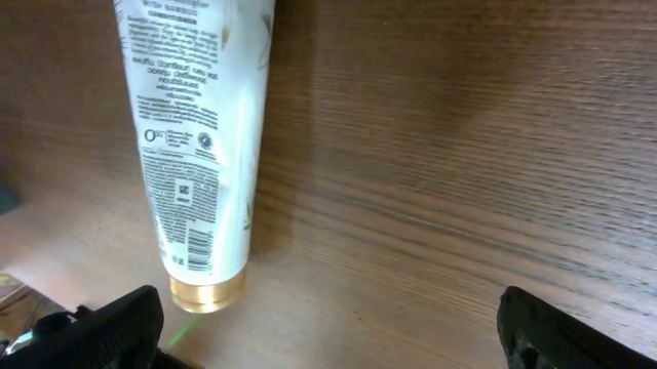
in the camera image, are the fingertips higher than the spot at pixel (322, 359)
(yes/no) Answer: Yes
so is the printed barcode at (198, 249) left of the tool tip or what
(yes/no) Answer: Yes
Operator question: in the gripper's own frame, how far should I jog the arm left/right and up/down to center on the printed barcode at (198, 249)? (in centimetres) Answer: left: 6.7 and down: 3.3
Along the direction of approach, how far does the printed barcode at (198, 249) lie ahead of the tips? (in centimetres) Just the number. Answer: 7.2
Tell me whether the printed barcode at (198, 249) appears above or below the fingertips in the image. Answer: Above
